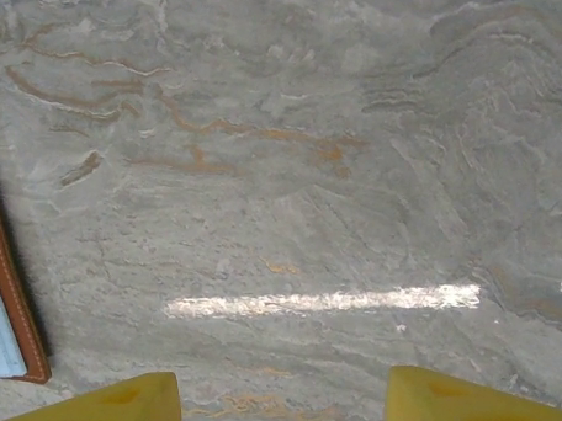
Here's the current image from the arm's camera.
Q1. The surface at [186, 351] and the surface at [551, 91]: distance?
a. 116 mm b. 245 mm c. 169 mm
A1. c

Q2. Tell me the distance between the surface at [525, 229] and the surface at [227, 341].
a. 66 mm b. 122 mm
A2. b

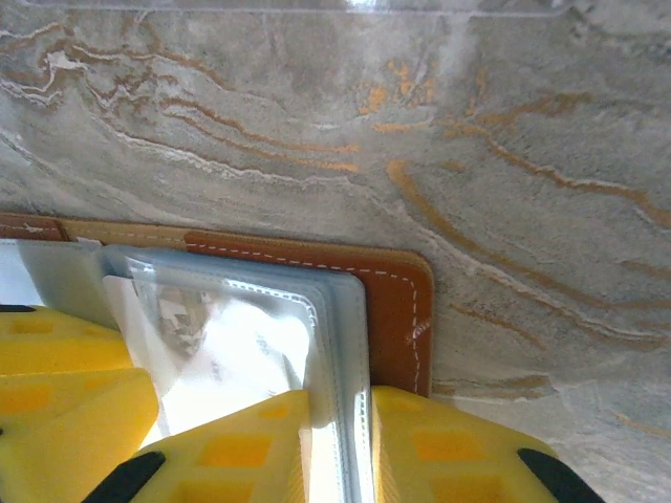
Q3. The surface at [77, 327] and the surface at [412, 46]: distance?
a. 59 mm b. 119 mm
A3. b

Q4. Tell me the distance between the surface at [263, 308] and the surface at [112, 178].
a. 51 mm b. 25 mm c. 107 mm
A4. a

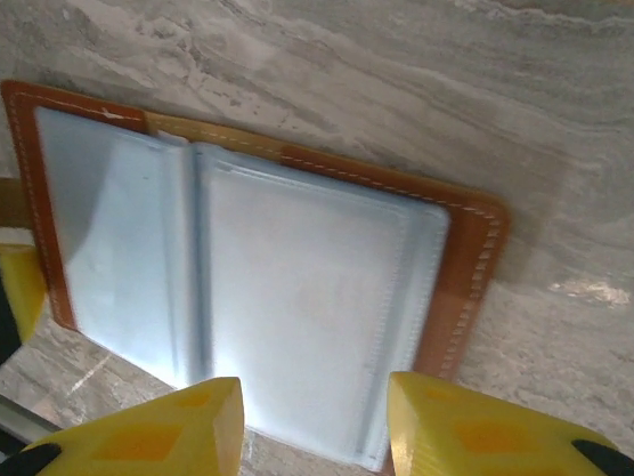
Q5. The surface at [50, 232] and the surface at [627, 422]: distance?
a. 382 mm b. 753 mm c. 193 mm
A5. c

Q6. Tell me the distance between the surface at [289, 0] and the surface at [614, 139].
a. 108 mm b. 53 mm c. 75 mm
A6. c

